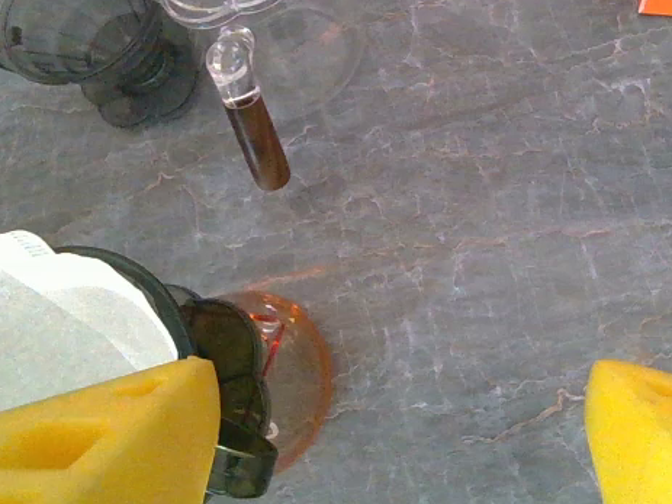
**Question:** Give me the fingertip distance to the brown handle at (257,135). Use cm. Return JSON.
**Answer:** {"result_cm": 23.6}

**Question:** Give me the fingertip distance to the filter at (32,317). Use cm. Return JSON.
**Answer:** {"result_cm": 16.6}

